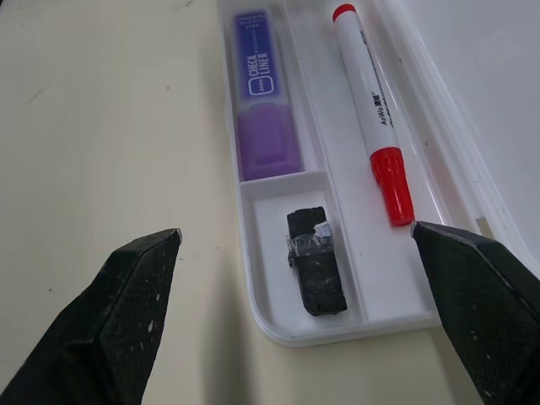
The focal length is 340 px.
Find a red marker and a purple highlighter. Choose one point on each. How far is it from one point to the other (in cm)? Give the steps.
Red marker: at (371, 109), depth ≈ 15.3 cm
Purple highlighter: at (262, 105), depth ≈ 15.6 cm
Difference across the image ≈ 5.0 cm
Depth difference = 15.6 − 15.3 = 0.3 cm
Distance = √(difference across the image² + depth difference²) = √(5.0² + 0.3²) = 5.0 cm
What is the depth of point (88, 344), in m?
0.056
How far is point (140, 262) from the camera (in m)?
0.074
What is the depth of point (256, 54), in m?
0.170
